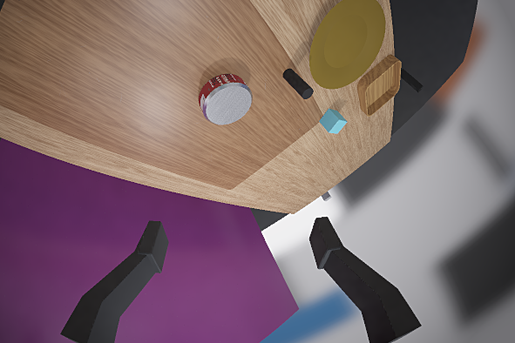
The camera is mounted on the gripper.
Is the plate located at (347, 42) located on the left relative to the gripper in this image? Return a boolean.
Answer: False
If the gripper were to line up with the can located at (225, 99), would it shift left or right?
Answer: Left.
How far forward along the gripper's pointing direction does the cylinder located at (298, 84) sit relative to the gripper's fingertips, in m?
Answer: About 0.281m.
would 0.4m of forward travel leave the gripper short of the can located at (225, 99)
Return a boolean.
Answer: False
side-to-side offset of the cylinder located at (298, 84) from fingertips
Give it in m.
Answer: 0.106m right.
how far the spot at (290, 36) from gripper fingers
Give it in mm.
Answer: About 322mm.
